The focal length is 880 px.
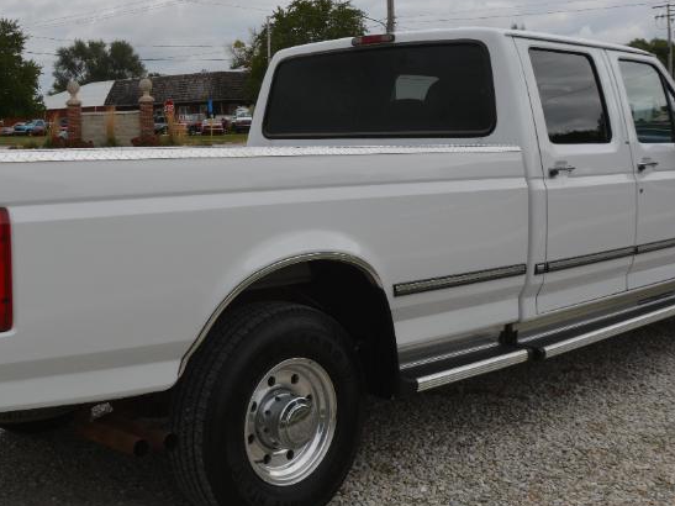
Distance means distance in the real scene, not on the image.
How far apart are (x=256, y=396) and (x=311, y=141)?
2.27 metres

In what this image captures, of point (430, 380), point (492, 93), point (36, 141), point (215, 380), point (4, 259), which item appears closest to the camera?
point (4, 259)

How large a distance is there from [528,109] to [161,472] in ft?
8.07

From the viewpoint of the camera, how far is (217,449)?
3.06 meters

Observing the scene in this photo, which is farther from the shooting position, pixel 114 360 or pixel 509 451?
pixel 509 451

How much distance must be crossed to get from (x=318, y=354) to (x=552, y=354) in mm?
1499

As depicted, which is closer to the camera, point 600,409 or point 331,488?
point 331,488

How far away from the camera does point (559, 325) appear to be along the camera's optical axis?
478cm

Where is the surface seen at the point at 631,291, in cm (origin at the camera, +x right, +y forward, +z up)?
(166, 518, -21)

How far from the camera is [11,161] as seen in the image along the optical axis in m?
2.49

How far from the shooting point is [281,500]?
332cm

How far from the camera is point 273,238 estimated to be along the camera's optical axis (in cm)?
318

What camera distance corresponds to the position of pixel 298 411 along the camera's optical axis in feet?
10.9

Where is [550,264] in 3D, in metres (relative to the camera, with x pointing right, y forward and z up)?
(1.04, 4.43, -0.05)

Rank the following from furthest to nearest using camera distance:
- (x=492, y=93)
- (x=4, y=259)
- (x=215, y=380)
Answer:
1. (x=492, y=93)
2. (x=215, y=380)
3. (x=4, y=259)

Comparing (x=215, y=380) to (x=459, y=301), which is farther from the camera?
(x=459, y=301)

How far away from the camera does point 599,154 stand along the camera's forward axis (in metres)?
4.77

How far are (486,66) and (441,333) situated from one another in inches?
56.0

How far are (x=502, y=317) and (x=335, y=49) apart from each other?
6.08ft

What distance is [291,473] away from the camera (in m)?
3.41

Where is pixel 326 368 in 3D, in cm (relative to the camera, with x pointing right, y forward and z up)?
(-5, 340, -44)

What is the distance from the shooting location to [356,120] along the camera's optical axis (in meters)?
5.00

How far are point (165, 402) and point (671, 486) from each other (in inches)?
85.4
